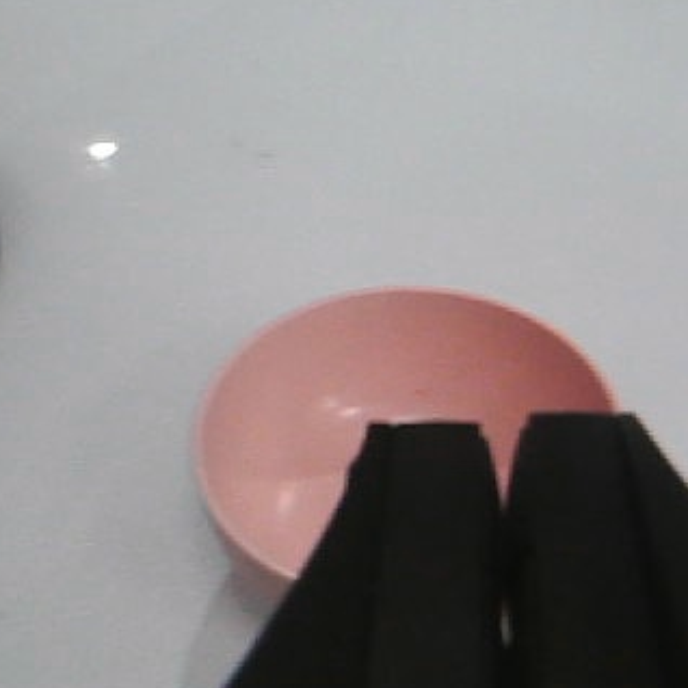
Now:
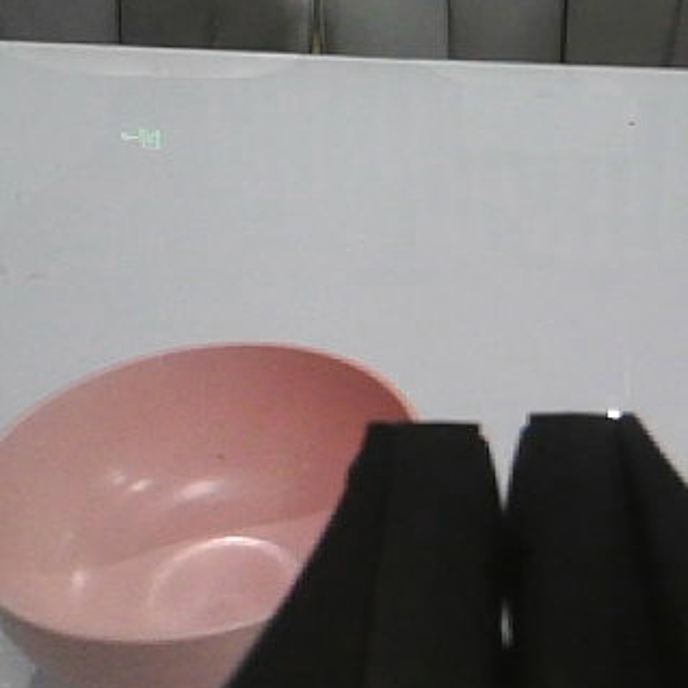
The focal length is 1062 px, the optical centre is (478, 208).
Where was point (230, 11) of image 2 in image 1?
out of view
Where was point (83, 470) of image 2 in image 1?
[298, 390]
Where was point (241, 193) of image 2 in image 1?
[460, 97]
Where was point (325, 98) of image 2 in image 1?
[554, 0]
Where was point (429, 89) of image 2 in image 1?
[660, 5]
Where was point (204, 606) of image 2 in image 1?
hidden
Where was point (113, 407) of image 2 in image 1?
[331, 336]
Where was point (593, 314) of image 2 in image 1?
out of view
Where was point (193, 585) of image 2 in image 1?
hidden
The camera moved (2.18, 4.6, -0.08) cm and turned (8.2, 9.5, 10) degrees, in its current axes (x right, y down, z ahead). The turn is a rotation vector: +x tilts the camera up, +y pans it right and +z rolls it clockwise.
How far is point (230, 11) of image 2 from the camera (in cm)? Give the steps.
Match in image 1: out of view, so can't triangulate
Depth ~ 112.6 cm
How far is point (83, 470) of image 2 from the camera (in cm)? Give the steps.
Match in image 1: (298, 390)
Lens distortion: small
Corrected for the turn = (298, 390) rotated by (-8.2, -9.5, -10) degrees = (151, 610)
Shift in y = 610 - 470 = 140 px
Pixels from centre = 610 - 208 = 402 px
Depth = (focal length * move down - pixels from centre * move ahead) / shift = (1062 * 4.6 - 402 * (-0.08)) / 140 = (4885.2 - (-32.16)) / 140 = 4917.36 / 140 = 35.1 cm
